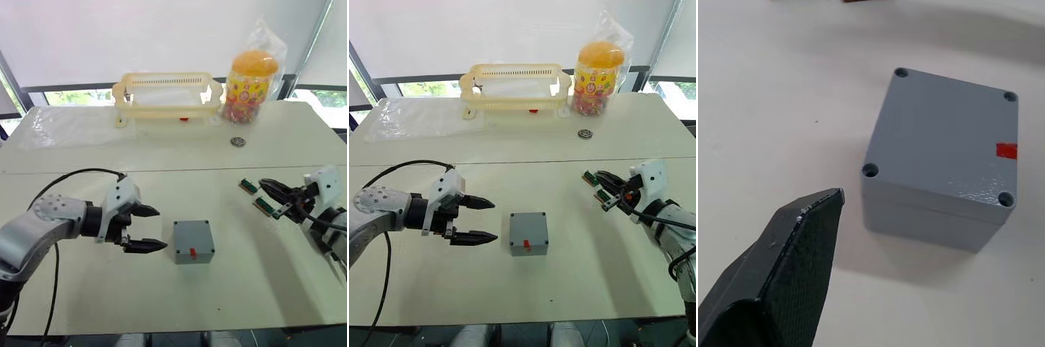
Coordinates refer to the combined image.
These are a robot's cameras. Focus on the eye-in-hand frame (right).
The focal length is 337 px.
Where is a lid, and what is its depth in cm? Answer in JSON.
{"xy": [942, 136], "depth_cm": 16.4}
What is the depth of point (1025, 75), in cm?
28.0
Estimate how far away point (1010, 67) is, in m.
0.283
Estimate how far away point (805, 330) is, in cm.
6.9
